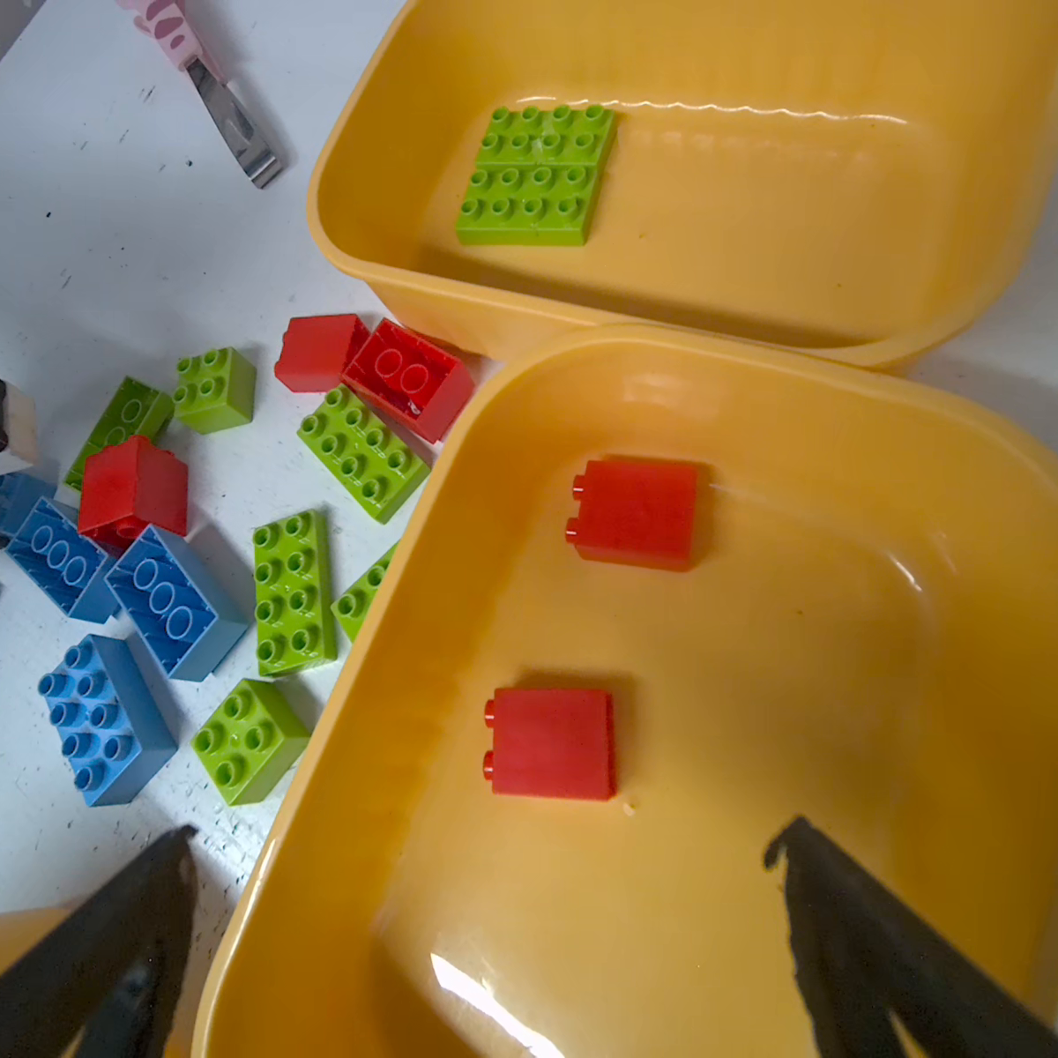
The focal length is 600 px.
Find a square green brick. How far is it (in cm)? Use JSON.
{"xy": [215, 376], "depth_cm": 29.7}
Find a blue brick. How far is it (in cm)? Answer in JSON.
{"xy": [103, 714], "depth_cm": 24.9}
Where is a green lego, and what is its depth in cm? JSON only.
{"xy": [362, 453], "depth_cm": 26.7}
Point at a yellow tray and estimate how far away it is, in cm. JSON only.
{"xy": [879, 666], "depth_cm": 18.6}
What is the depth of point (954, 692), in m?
0.170
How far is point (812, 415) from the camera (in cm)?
16.6
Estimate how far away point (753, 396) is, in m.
0.170
